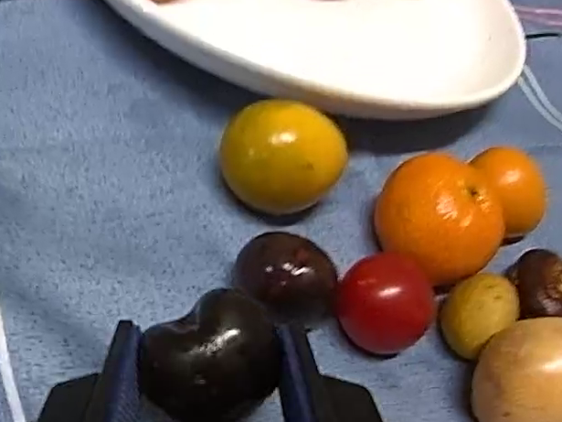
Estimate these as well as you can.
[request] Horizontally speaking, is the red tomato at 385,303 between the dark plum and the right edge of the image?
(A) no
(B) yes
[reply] B
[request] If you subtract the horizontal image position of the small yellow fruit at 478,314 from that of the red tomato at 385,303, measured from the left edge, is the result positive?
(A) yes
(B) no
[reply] B
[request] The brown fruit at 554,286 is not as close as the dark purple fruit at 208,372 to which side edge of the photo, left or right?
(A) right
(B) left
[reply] B
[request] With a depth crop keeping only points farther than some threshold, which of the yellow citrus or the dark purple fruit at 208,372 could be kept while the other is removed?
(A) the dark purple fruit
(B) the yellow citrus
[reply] B
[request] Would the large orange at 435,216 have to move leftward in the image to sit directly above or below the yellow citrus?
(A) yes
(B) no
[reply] A
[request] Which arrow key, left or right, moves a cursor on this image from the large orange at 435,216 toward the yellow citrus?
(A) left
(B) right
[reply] A
